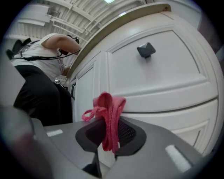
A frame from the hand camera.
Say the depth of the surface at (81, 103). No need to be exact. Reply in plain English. The scene depth at the surface at (81, 103) is 24 centimetres.
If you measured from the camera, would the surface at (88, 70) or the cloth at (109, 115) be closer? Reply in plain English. Checking the surface at (88, 70) against the cloth at (109, 115), the one with less depth is the cloth at (109, 115).
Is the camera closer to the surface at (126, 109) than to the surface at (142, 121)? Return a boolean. false
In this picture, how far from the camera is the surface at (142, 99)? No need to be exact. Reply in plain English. Relative to the camera, the surface at (142, 99) sits at a depth of 8 centimetres.
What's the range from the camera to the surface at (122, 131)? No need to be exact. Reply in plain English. The camera sees the surface at (122, 131) at a depth of 8 centimetres.
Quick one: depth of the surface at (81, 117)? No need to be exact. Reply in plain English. The camera's distance to the surface at (81, 117) comes out to 23 centimetres.
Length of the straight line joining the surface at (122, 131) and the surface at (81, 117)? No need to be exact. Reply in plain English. The Euclidean distance from the surface at (122, 131) to the surface at (81, 117) measures 25 centimetres.
